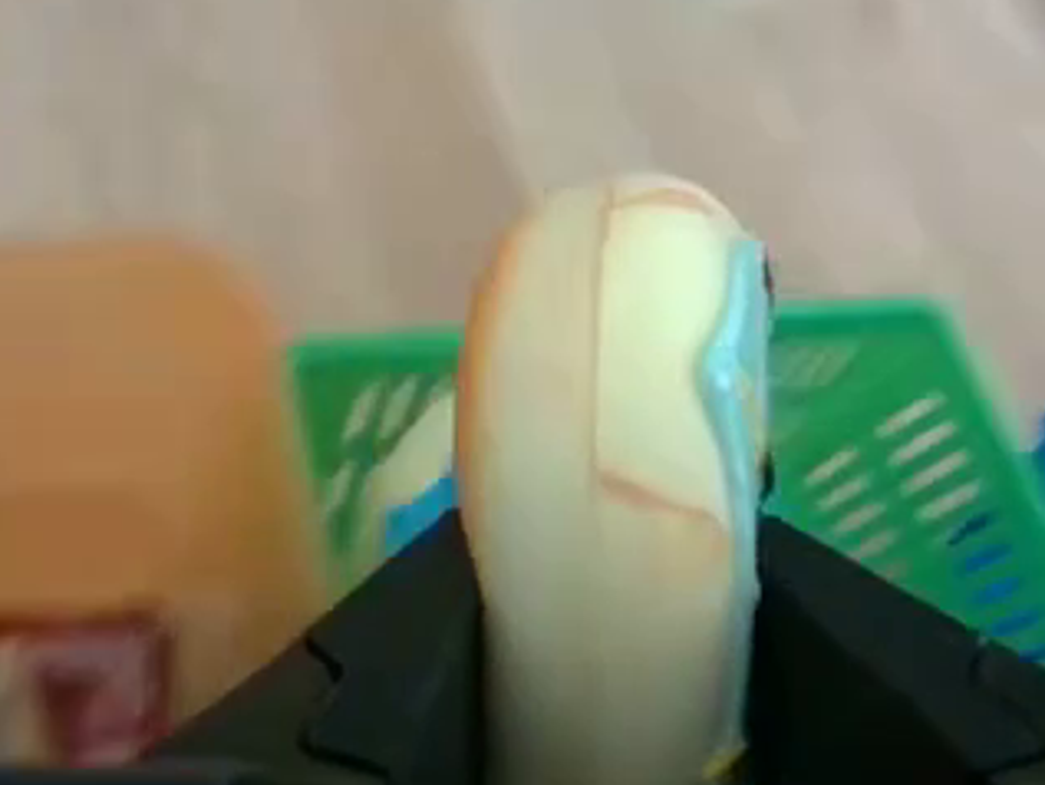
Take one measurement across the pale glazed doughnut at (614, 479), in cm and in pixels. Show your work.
True size: about 2.2 cm
Opposite edges: (472, 560), (755, 567)
Size in pixels = sqrt((755 - 472)^2 + (567 - 560)^2) = 283 px
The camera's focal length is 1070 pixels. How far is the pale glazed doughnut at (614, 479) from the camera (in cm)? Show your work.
Distance = focal length * true size / size in pixels = 1070 * 2.2 / 283 = 8.3 cm
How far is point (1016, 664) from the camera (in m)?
0.071
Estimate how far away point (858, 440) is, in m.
0.249
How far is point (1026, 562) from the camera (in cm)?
21.6
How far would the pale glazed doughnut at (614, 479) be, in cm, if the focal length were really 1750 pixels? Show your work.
Distance = focal length * true size / size in pixels = 1750 * 2.2 / 283 = 13.6 cm
